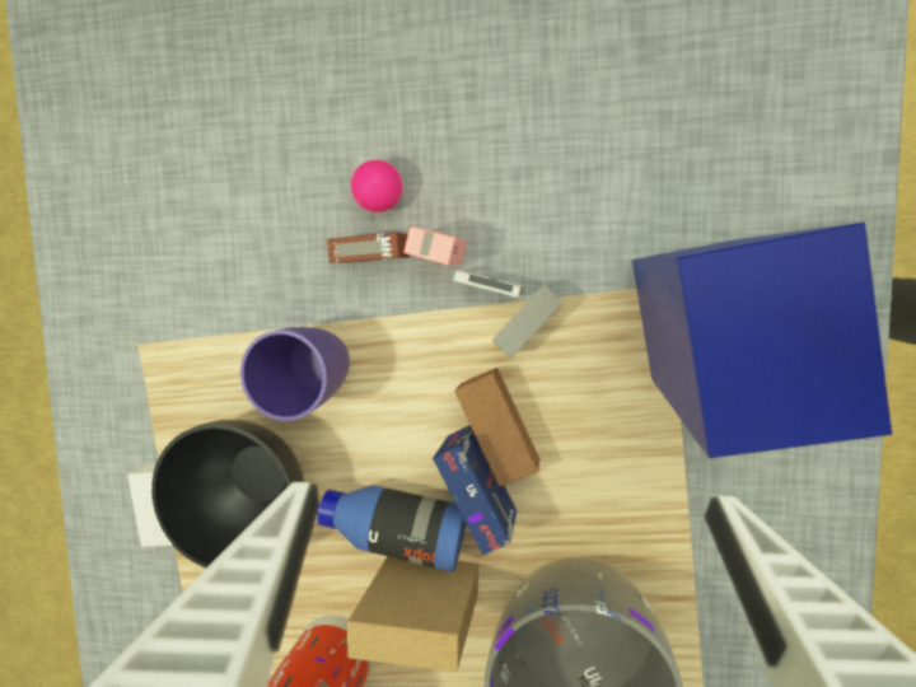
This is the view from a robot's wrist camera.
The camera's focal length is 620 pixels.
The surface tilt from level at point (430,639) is 2 degrees.
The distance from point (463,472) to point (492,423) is 0.046 m.
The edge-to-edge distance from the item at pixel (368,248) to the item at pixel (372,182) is 0.017 m.
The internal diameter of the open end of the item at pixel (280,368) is 0.062 m.
